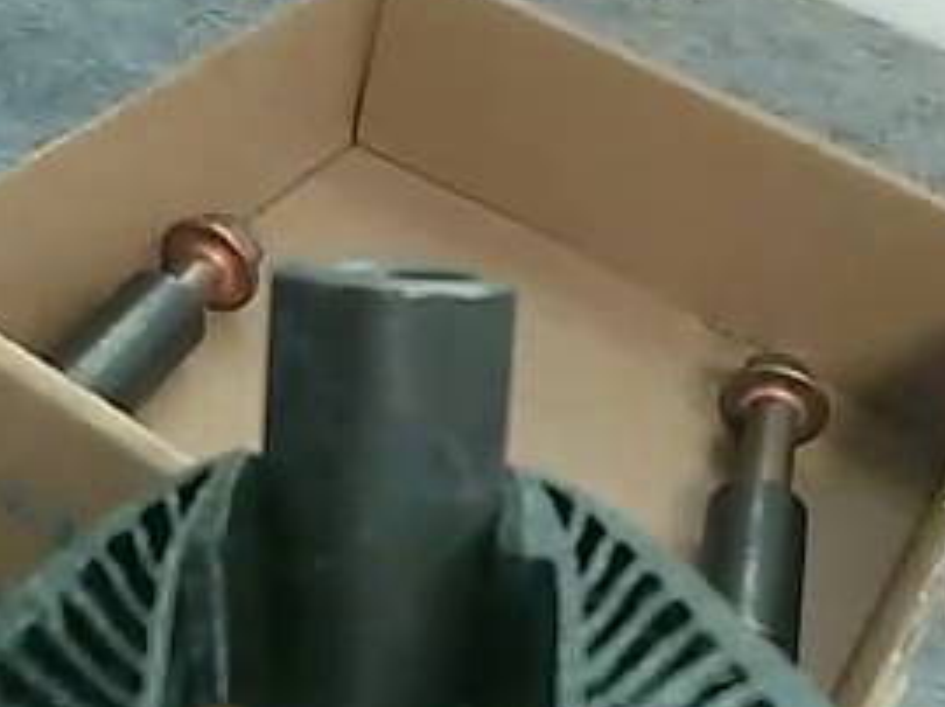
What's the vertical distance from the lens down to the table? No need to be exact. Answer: about 212 mm
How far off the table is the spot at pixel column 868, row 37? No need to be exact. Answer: about 0 mm
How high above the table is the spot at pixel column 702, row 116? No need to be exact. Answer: about 49 mm
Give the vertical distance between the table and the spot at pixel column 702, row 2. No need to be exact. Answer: about 0 mm
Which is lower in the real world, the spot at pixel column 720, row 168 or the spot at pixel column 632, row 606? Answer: the spot at pixel column 720, row 168
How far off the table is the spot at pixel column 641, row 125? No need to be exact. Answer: about 41 mm
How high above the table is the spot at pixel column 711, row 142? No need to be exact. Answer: about 45 mm
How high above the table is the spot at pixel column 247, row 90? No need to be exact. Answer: about 38 mm
